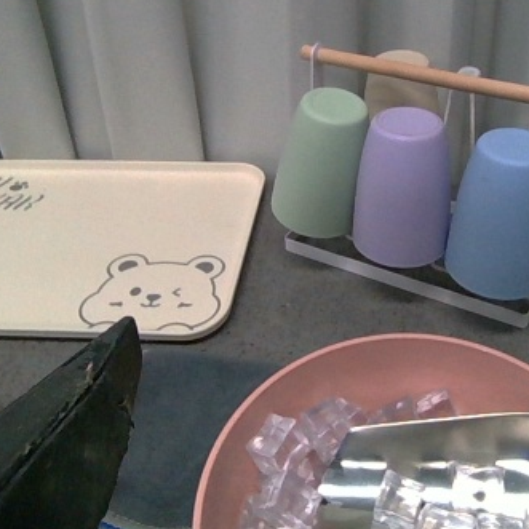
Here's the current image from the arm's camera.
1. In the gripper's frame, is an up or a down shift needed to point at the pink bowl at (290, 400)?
down
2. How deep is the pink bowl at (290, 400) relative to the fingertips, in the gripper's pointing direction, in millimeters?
162
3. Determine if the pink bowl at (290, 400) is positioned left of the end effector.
yes
